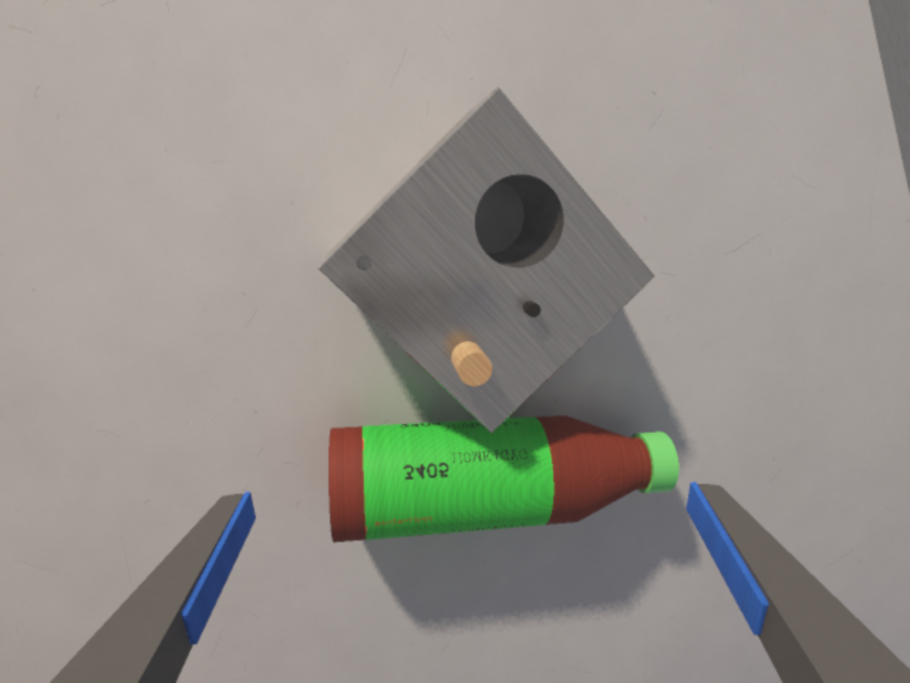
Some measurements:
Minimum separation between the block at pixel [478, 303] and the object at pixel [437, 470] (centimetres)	0.8
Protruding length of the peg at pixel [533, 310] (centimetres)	0.6
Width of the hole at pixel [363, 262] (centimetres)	0.6
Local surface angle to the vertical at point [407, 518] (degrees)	76
